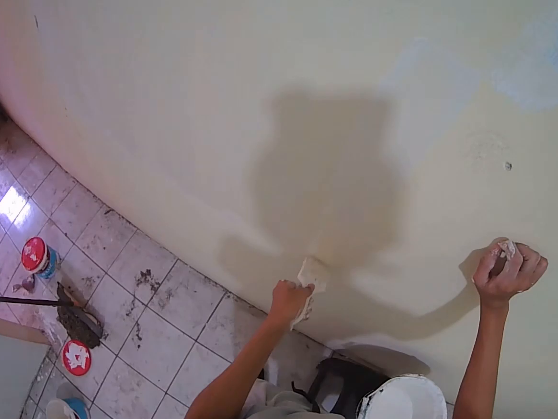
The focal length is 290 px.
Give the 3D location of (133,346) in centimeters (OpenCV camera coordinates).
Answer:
(-74.1, 63.9, 120.9)

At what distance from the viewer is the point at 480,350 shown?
0.317 m

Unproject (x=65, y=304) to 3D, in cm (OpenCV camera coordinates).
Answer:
(-119.0, 45.8, 123.4)

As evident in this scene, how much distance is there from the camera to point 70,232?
144.1cm

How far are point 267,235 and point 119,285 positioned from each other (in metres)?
1.111

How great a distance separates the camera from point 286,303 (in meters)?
0.450

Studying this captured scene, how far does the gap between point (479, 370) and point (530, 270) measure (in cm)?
17.5

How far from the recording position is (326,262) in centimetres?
59.9

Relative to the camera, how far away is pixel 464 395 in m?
0.308

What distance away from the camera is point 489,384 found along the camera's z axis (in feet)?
0.949

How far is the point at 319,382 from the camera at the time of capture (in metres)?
1.103

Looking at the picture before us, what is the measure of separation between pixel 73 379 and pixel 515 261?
1.859m

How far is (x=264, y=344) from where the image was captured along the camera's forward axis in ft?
1.350

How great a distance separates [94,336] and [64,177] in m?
1.118

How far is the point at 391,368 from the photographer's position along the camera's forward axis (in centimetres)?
108.6

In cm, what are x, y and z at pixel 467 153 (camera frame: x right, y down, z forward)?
(18.8, -6.3, 25.1)

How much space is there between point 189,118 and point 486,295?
52.0 centimetres

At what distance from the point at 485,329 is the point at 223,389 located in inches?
15.43
